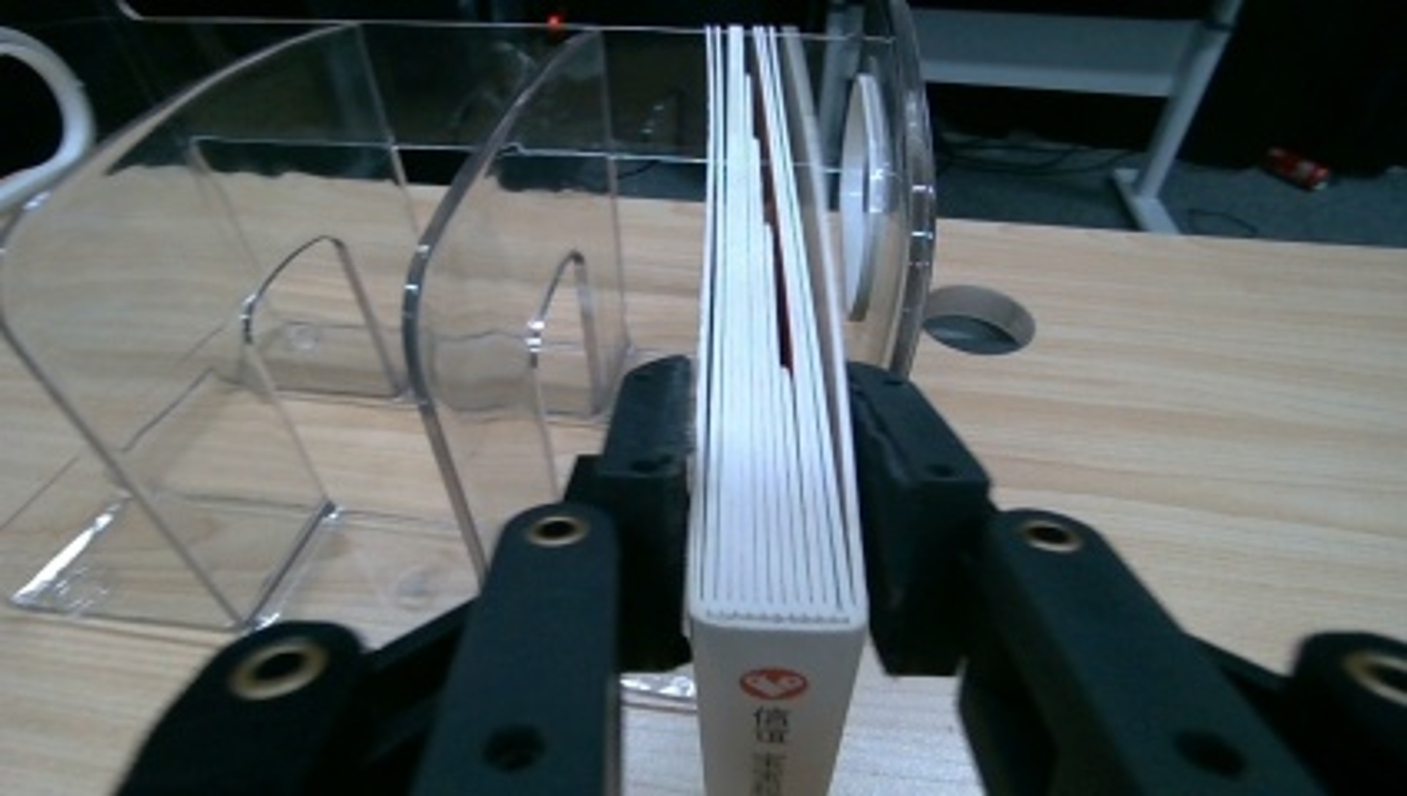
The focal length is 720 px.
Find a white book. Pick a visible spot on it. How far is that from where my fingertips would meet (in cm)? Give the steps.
Where the fingertips would meet: at (759, 439), depth ~ 11.2 cm
White book: at (774, 499), depth ~ 8.2 cm
Ahead = object depth - fingertip depth = 8.2 - 11.2 = -3.0 cm
Right of the fingertips ~ -0.1 cm
Down from the fingertips ~ 0.5 cm
Distance = sqrt(ahead**2 + right**2 + down**2) = sqrt((-3.0)**2 + (-0.1)**2 + 0.5**2) = 3.0 cm
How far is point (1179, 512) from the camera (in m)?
0.23
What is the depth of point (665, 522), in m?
0.08
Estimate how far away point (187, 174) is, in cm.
16.6
